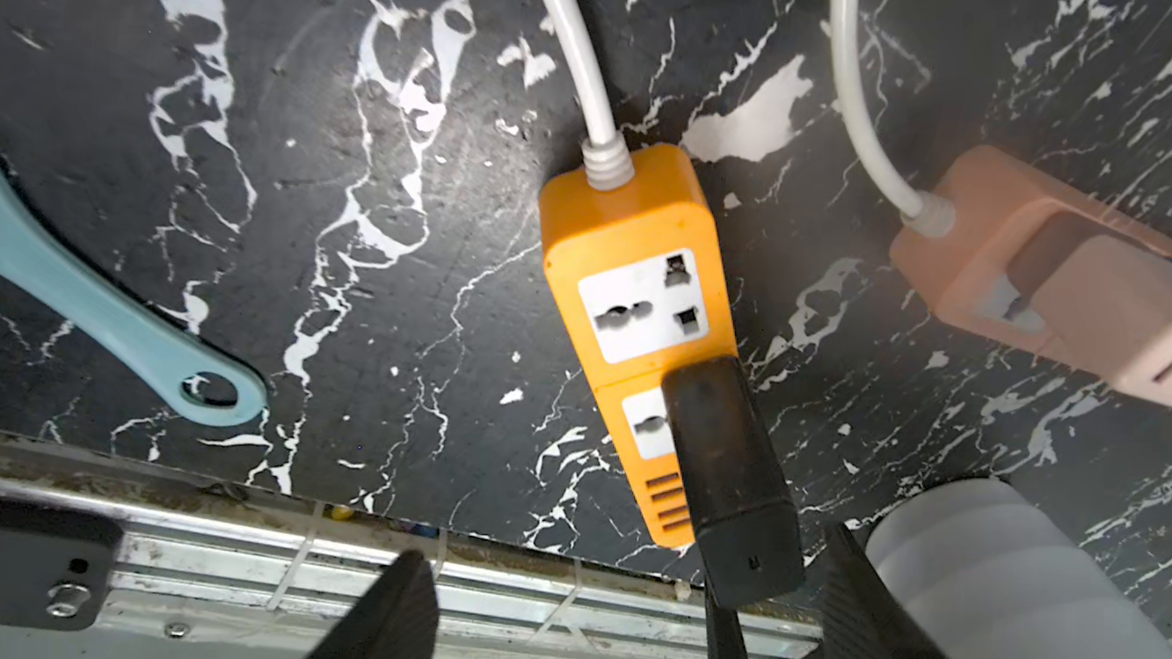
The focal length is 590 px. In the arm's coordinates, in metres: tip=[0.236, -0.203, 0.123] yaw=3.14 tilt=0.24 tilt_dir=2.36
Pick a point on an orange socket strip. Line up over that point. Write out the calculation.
Orange socket strip: at (633, 265)
Going straight down, the gripper lands at: (584, 269)
Error right in the image ≈ 0.013 m
Error up in the image ≈ 0.000 m
Image right, in the arm's axes = (cos(yaw), sin(yaw)) = (cos(3.14), sin(3.14)) = (-1.000, 0.002)
Image up, in the arm's axes = (-sin(yaw), cos(yaw)) = (-0.002, -1.000)
Move = error right · image right + error up · image up = 0.013 · (-1.000, 0.002) + 0.000 · (-0.002, -1.000) = (-0.013, 0.000) m
Target = tip + move = (0.236, -0.203) + (-0.013, 0.000) = (0.223, -0.203) m
Distance to move = √((-0.013)² + 0.000²) = 0.013 m
Lined up already (within 0.02 m)? 0.013 < 0.02, so yes
